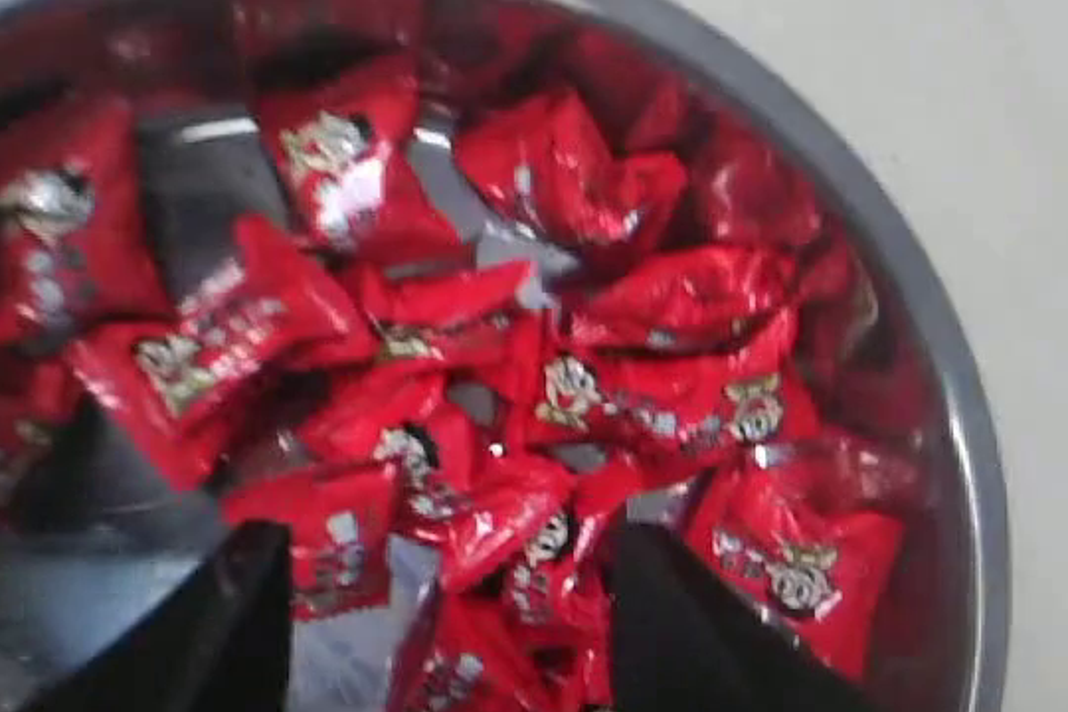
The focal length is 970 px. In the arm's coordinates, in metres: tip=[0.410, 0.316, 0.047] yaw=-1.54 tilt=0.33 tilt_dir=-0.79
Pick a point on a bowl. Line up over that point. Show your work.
Bowl: pixel (948, 404)
Going straight down, the gripper lands at: (393, 491)
Error right in the picture ≈ 0.094 m
Error up in the picture ≈ 0.014 m
Picture right, in the arm's axes = (cos(yaw), sin(yaw)) = (cos(-1.54), sin(-1.54)) = (0.031, -1.000)
Picture up, in the arm's axes = (-sin(yaw), cos(yaw)) = (1.000, 0.031)
Move = error right × picture right + error up × picture up = 0.094 × (0.031, -1.000) + 0.014 × (1.000, 0.031) = (0.017, -0.094) m
Goal = tip + move = (0.410, 0.316) + (0.017, -0.094) = (0.427, 0.222) m
Distance to move = √(0.017² + (-0.094)²) = 0.096 m
Lined up already (within 0.02 m)? 0.096 ≥ 0.02, so no
